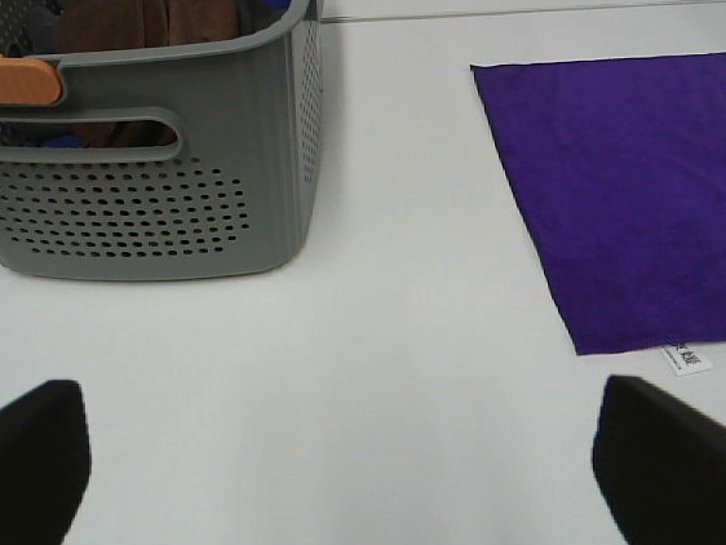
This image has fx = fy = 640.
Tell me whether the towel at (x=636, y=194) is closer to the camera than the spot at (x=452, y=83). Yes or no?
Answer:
yes
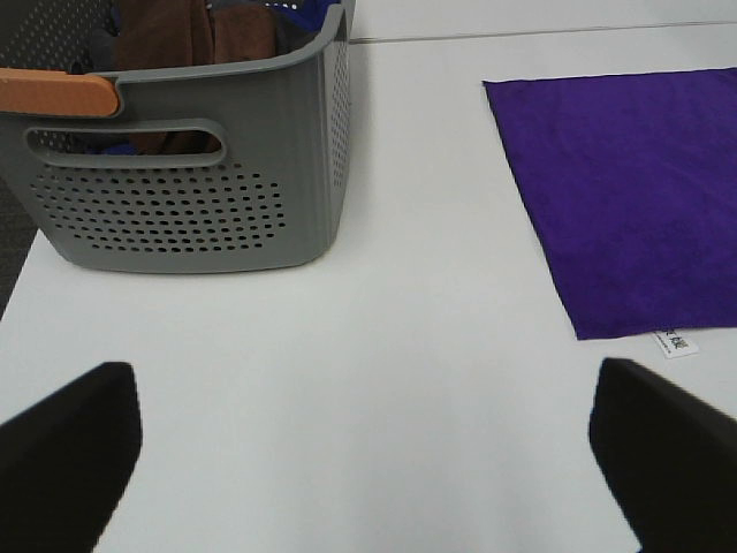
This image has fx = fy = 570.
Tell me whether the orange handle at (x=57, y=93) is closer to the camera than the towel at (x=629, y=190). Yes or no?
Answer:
yes
